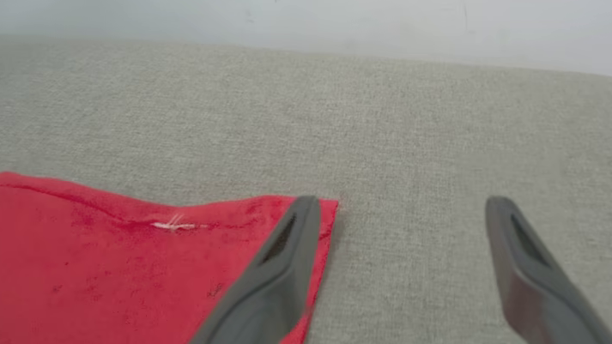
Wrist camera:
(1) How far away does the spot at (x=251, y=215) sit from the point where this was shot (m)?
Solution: The spot at (x=251, y=215) sits about 0.226 m away.
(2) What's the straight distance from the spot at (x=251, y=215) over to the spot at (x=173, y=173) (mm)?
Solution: Around 61 mm.
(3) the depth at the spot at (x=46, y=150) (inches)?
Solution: That's 11.3 in.
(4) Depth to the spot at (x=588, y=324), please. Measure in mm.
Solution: 63 mm from the camera.
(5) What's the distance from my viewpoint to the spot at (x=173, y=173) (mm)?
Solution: Roughly 260 mm.
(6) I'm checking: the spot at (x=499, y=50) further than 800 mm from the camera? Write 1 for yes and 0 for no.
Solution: 0
